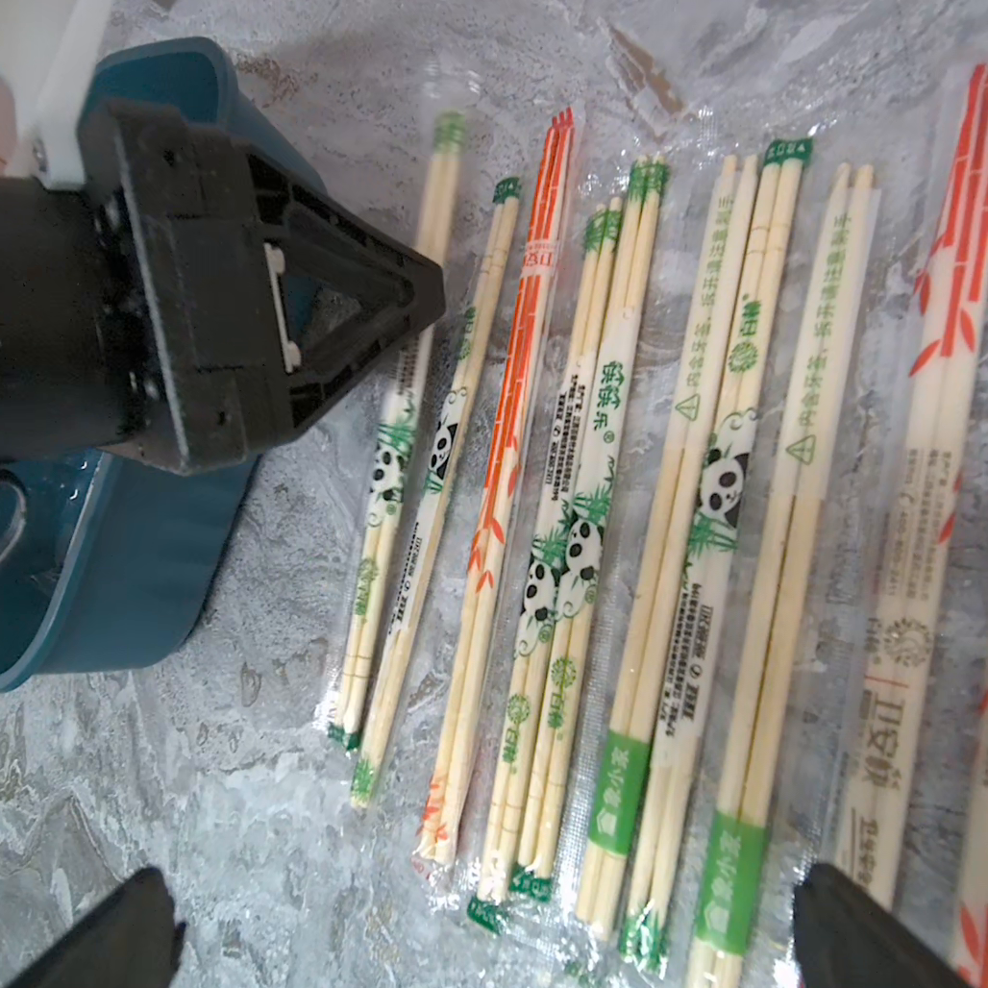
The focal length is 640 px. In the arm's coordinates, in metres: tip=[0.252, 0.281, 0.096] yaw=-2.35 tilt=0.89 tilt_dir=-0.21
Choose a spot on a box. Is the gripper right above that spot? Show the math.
Box: at (125, 589)
Spot straight below the gripper: (673, 831)
Error right in the image: about -0.184 m
Error up in the image: about 0.065 m
Image right, in the arm's axes = (cos(yaw), sin(yaw)) = (cos(-2.35), sin(-2.35)) = (-0.703, -0.711)
Image up, in the arm's axes = (-sin(yaw), cos(yaw)) = (0.711, -0.703)
Move = error right * image right + error up * image up = -0.184 * (-0.703, -0.711) + 0.065 * (0.711, -0.703) = (0.176, 0.085) m
Target = tip + move = (0.252, 0.281) + (0.176, 0.085) = (0.428, 0.366) m
Length of the move = sqrt(0.176^2 + 0.085^2) = 0.195 m
Lined up (within 0.02 m)? 0.195 >= 0.02, so no
